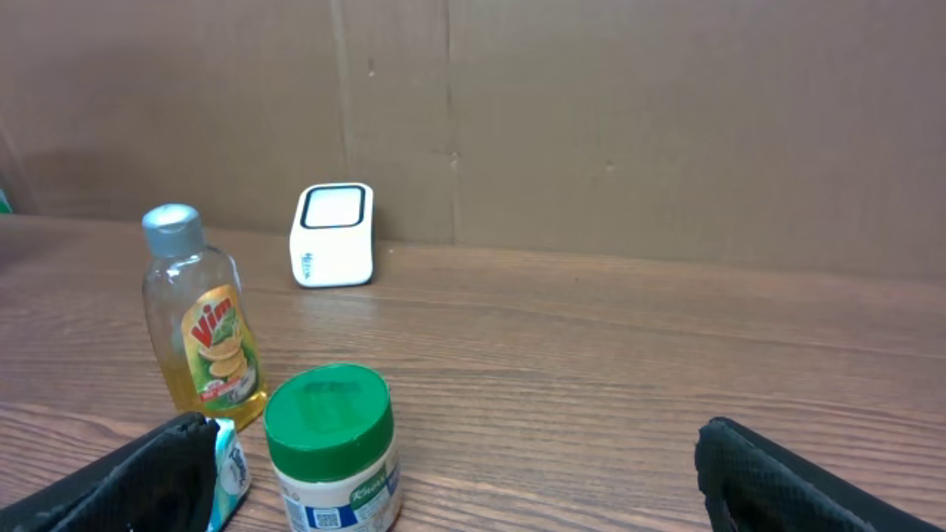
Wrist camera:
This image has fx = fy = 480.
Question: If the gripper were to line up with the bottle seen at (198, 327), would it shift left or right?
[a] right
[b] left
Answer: b

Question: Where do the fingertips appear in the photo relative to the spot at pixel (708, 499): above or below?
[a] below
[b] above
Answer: b

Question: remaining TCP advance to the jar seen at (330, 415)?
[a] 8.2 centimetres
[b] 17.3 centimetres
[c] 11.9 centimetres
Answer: c

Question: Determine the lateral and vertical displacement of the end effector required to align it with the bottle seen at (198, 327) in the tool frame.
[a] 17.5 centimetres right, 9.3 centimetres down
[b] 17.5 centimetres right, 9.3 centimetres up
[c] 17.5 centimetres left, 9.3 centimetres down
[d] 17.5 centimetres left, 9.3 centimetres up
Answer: c

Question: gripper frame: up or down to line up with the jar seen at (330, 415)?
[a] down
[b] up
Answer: a

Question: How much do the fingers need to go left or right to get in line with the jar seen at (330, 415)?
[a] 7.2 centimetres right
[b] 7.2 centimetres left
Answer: b

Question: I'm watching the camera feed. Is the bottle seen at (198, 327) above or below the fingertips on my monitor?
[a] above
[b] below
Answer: a

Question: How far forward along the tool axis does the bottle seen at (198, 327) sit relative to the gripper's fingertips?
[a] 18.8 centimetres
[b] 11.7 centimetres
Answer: a

